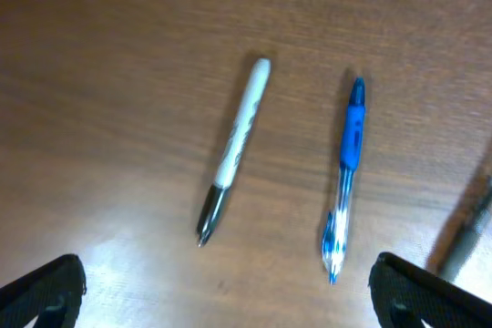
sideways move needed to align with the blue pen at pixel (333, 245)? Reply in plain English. To line the gripper up with the blue pen at pixel (333, 245), it needs to move 7.3 centimeters right.
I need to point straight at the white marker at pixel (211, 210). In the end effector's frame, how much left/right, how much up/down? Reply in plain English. In the gripper frame, pointing the fingers straight at the white marker at pixel (211, 210) calls for a shift of 1.4 centimeters left and 5.1 centimeters down.
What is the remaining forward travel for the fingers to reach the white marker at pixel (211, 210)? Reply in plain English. Measured along the approach axis, the fingertips are short of the white marker at pixel (211, 210) by 10.6 centimeters.
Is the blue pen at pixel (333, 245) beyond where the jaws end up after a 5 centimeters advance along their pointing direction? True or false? true
